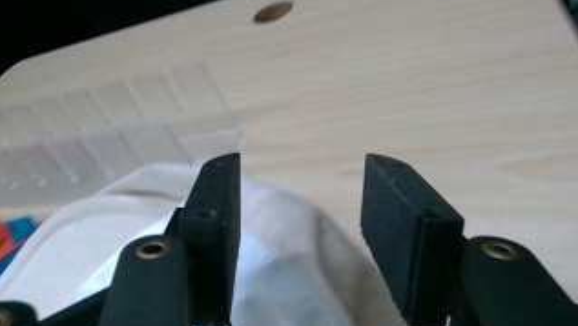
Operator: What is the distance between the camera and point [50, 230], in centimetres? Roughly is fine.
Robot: about 24 cm
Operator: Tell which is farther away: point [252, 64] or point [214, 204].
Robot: point [252, 64]
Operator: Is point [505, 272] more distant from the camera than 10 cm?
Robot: no
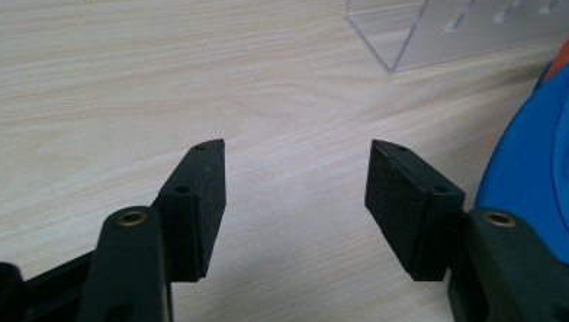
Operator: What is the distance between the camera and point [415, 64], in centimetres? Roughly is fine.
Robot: about 21 cm
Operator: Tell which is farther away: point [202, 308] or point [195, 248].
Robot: point [202, 308]
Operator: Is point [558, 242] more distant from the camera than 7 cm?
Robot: yes
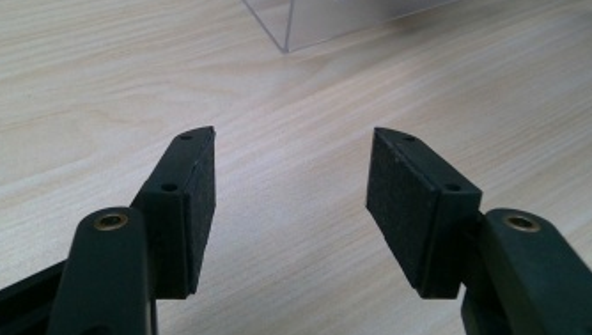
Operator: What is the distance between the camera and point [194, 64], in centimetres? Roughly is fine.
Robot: about 20 cm
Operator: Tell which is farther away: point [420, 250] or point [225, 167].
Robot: point [225, 167]
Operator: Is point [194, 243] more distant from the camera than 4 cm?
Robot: yes
